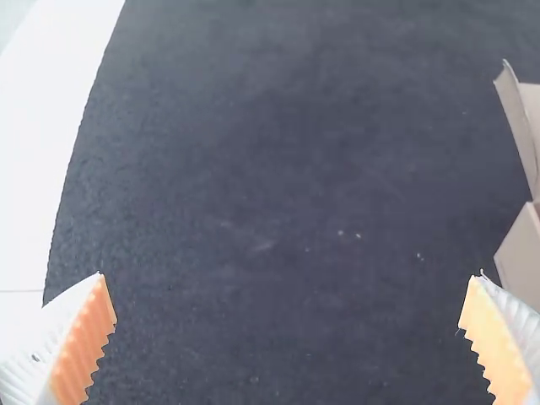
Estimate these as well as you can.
Tell me the distance between the camera and point (337, 160). Round it. Use a full sentence.
The camera depth at point (337, 160) is 48 centimeters.
Tell me the distance between the camera and point (332, 214). Round it. Use a full sentence.
The camera depth at point (332, 214) is 44 centimeters.
Tell me the distance between the camera and point (122, 189). Round it. Use a full sentence.
The camera depth at point (122, 189) is 45 centimeters.
Tell me the distance between the camera and point (164, 61). Round it. Use a full sentence.
The camera depth at point (164, 61) is 60 centimeters.
Tell me the distance between the camera and point (418, 297). Round it. Use a full sentence.
The camera depth at point (418, 297) is 38 centimeters.
